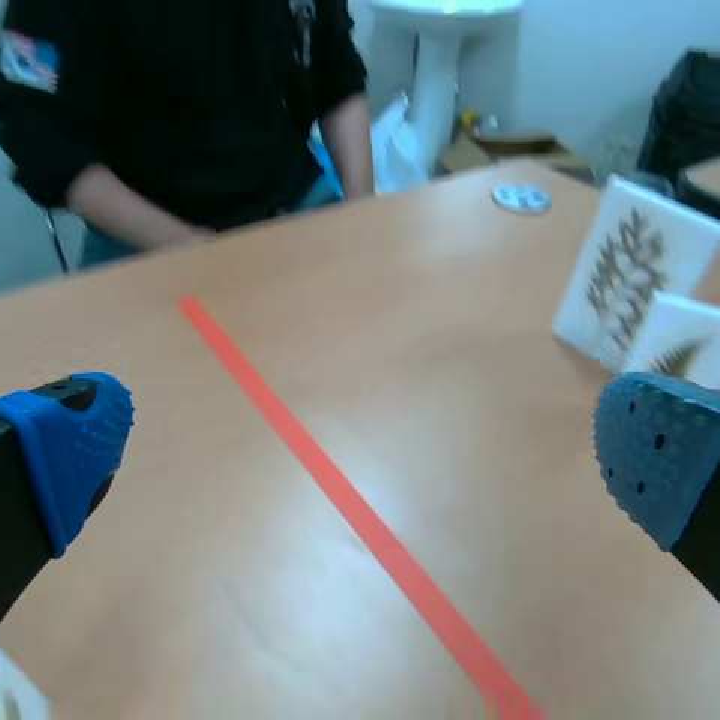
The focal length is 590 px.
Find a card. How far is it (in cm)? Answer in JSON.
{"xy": [650, 243], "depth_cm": 44.6}
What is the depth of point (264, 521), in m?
0.386
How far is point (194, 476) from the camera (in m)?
0.411
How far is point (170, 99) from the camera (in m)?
0.765
